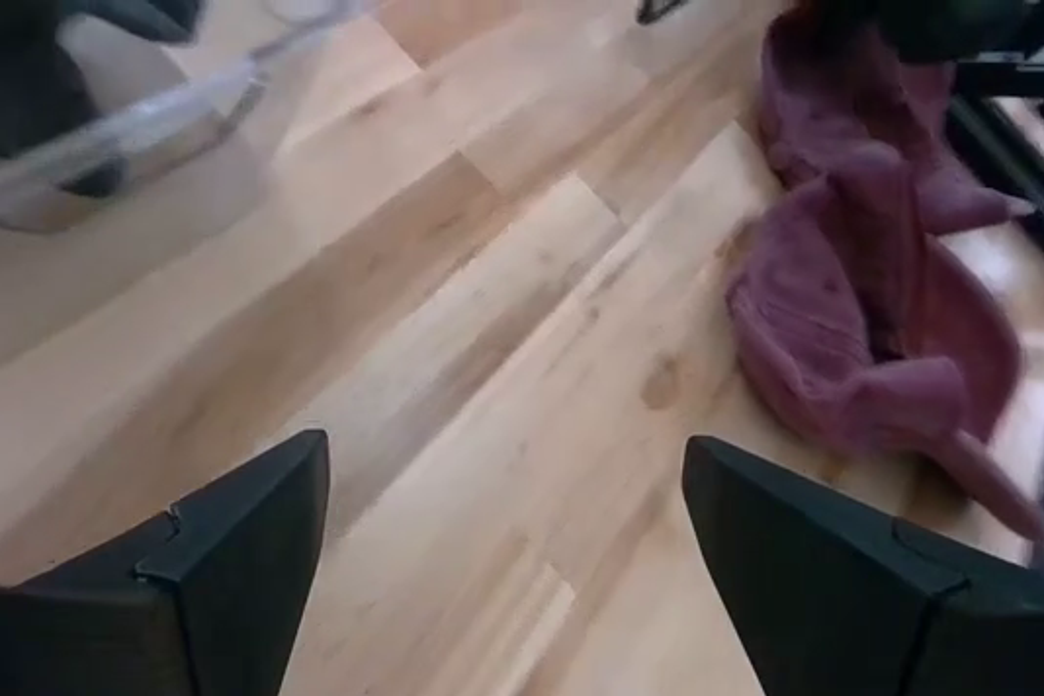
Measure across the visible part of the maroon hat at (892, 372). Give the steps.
Physical size ~ 18.8 cm
Opposite edges: (782, 202), (974, 497)
Apparent size = sqrt((974 - 782)**2 + (497 - 202)**2) = 352 px
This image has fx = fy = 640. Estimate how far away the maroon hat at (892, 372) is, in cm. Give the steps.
Depth = focal length * physical size / apparent size = 640 * 18.8 / 352 = 34.2 cm
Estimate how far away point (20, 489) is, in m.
0.196
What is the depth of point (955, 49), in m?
0.336
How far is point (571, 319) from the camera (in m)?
0.306
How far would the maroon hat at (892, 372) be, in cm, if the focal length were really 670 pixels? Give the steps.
Depth = focal length * physical size / apparent size = 670 * 18.8 / 352 = 35.8 cm
